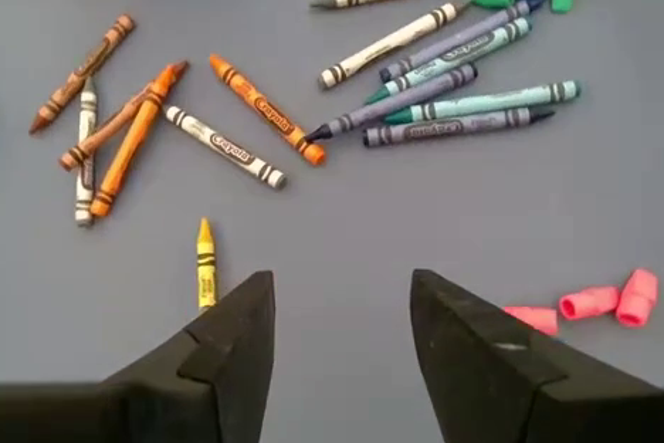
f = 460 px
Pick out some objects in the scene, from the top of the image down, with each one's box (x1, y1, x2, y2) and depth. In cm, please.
white crayon: [318, 3, 468, 89]; 23.8 cm
brown crayon: [30, 14, 136, 135]; 27.7 cm
teal crayon: [365, 17, 532, 104]; 22.9 cm
orange crayon: [210, 54, 326, 166]; 23.7 cm
orange crayon: [60, 61, 189, 170]; 25.1 cm
purple crayon: [305, 64, 478, 142]; 22.8 cm
white crayon: [75, 77, 98, 226]; 26.5 cm
teal crayon: [384, 81, 580, 125]; 21.6 cm
brown crayon: [89, 101, 160, 217]; 24.8 cm
white crayon: [163, 105, 287, 190]; 23.6 cm
purple crayon: [363, 108, 555, 148]; 22.7 cm
yellow crayon: [197, 217, 217, 312]; 23.0 cm
pink eraser cap: [616, 268, 658, 328]; 18.8 cm
pink eraser cap: [559, 285, 620, 321]; 19.1 cm

